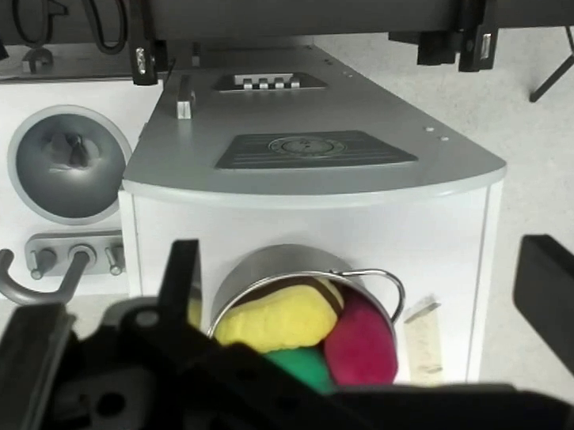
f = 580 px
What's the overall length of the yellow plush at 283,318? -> Estimated 79 mm.
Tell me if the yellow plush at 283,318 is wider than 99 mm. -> no
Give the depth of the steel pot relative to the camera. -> Roughly 375 mm.
